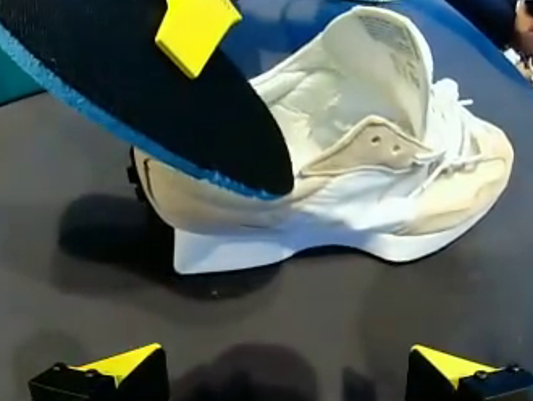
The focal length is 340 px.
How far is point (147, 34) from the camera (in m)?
0.093
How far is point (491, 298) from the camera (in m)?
0.227
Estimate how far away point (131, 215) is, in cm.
24.7
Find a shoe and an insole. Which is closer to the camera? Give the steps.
Shoe: pixel (398, 168), depth ≈ 17.8 cm
Insole: pixel (63, 4), depth ≈ 6.1 cm
Comparison: 6.1 < 17.8
Answer: insole
